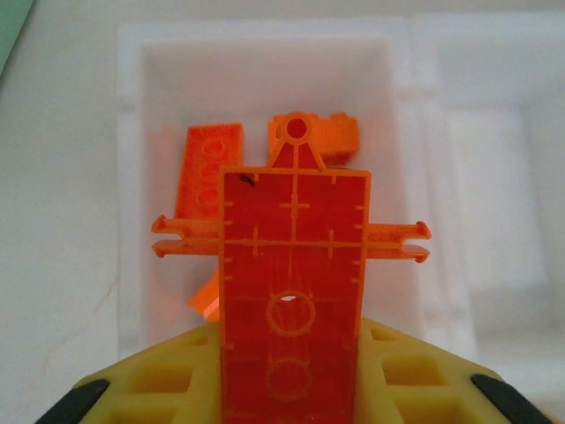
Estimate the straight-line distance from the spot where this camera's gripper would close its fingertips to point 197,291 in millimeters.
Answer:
111

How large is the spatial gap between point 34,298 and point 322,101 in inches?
7.79

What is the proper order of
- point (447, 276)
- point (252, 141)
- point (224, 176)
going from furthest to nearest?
point (252, 141) > point (447, 276) > point (224, 176)

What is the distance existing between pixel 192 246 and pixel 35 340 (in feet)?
0.584

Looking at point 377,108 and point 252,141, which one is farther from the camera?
point 252,141

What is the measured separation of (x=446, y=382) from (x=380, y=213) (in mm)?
105

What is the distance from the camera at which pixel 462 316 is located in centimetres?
13.0

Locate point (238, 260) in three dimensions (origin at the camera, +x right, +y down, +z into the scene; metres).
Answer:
(-0.009, 0.010, 0.069)

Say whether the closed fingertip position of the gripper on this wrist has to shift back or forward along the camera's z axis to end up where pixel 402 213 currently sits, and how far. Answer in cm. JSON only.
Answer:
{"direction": "forward", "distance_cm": 4.7}

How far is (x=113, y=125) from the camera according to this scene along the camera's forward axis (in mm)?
210

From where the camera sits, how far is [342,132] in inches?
7.21

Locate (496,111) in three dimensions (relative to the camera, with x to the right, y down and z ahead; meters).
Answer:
(0.139, -0.065, 0.224)

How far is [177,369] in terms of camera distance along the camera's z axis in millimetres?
67

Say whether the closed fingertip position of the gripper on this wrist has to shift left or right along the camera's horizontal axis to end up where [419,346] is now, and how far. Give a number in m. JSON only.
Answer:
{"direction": "right", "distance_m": 0.027}

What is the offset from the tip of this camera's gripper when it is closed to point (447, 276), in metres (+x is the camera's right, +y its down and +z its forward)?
(0.061, -0.010, 0.038)

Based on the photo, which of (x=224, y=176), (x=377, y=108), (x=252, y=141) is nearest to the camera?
(x=224, y=176)

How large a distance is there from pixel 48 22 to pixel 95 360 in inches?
8.15

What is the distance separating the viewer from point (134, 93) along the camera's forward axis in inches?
5.31

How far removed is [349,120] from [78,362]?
200 mm

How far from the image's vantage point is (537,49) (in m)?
0.163

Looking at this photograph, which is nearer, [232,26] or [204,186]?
[232,26]

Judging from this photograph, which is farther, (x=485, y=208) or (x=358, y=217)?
(x=485, y=208)

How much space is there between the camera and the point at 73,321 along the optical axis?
0.194 meters

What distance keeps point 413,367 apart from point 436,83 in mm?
119

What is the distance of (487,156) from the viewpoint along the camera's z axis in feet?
0.724

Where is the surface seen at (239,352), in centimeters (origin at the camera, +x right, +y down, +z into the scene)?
(-0.9, 3.0, 7.2)

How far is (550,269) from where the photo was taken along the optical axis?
0.212 m
